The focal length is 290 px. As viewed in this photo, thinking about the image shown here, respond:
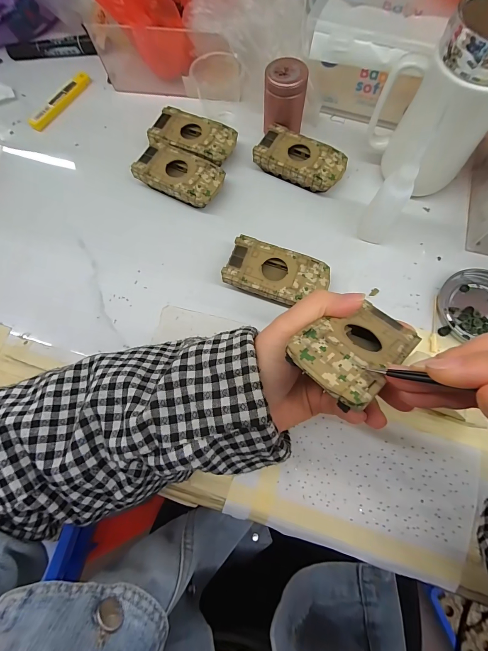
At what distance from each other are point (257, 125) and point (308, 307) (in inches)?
11.54

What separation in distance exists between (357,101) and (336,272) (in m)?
0.21

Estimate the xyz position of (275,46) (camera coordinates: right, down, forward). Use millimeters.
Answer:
(34, -303, 320)

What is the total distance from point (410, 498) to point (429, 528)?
0.91 inches

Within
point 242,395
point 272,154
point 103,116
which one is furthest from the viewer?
point 103,116

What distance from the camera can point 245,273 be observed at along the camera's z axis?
0.913 feet

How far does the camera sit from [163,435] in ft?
0.55

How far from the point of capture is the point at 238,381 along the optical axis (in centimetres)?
16.8

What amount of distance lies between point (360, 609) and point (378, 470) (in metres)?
0.24

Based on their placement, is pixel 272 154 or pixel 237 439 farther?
pixel 272 154

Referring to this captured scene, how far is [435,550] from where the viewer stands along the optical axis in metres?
0.23

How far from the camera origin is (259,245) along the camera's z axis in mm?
287

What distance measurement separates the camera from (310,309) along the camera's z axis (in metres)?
0.18

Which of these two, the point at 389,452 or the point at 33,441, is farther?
the point at 389,452

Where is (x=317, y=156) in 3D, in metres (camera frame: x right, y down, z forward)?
(0.080, -0.182, 0.319)

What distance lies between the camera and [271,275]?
27.9 centimetres

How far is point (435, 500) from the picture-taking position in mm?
237

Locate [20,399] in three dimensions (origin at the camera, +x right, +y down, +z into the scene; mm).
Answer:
(-154, 51, 203)

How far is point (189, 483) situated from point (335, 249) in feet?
0.87

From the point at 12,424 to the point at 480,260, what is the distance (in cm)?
42.2

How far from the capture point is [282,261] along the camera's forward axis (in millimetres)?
283

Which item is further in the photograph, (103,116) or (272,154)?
(103,116)

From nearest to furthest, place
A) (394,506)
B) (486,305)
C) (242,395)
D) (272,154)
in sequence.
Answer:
(242,395)
(394,506)
(486,305)
(272,154)
